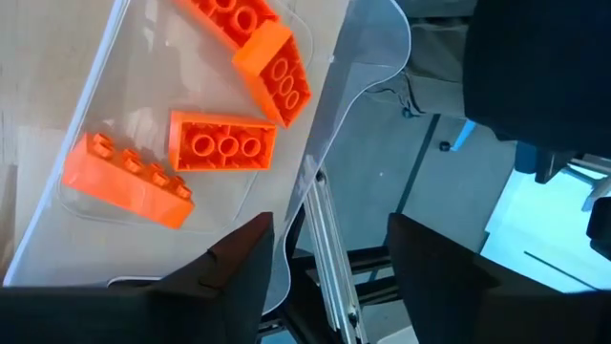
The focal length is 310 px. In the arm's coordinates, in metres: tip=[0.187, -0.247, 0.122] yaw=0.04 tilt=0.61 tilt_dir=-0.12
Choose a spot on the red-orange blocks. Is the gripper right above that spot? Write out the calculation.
Red-orange blocks: pixel (221, 146)
Going straight down, the gripper lands at: (224, 144)
Gap right in the image: about -0.001 m
Gap up in the image: about -0.002 m
Image right, in the arm's axes = (cos(yaw), sin(yaw)) = (cos(0.04), sin(0.04)) = (0.999, 0.040)
Image up, in the arm's axes = (-sin(yaw), cos(yaw)) = (-0.040, 0.999)
Move = gap right * image right + gap up * image up = -0.001 * (0.999, 0.040) + (-0.002) * (-0.040, 0.999) = (-0.001, -0.002) m
Target = tip + move = (0.187, -0.247) + (-0.001, -0.002) = (0.186, -0.249) m
Length of the move = sqrt((-0.001)^2 + (-0.002)^2) = 0.002 m
Lined up (within 0.02 m)? 0.002 < 0.02, so yes
